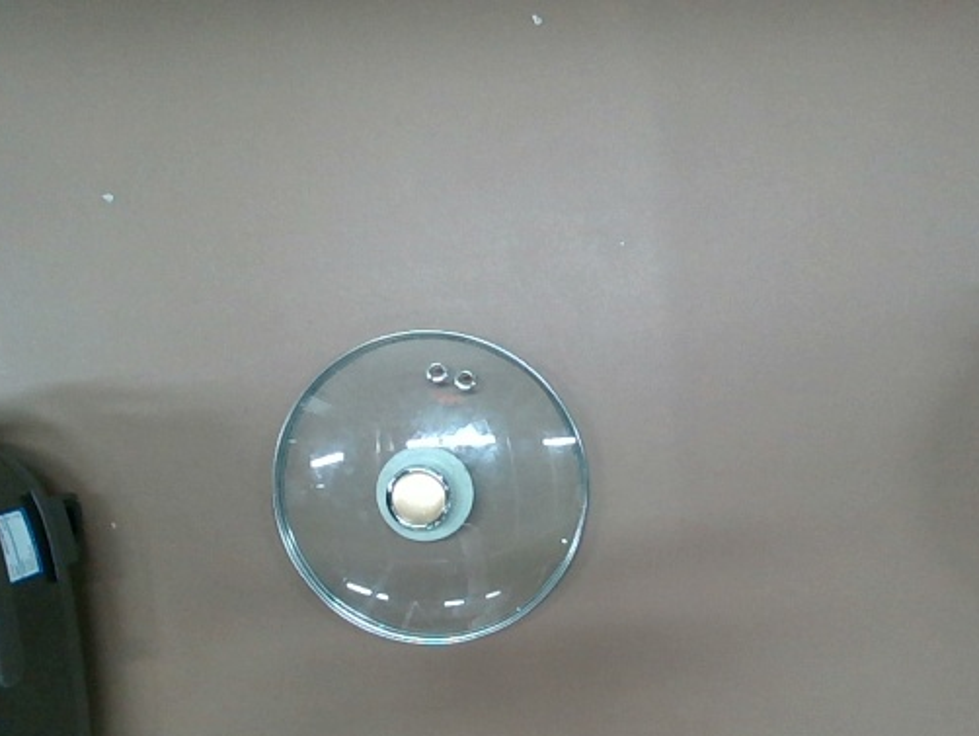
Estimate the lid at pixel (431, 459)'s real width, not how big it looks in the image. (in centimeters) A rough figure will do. Best guess: 24cm.
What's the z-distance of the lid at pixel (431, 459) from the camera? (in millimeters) It's roughly 555mm from the lens.
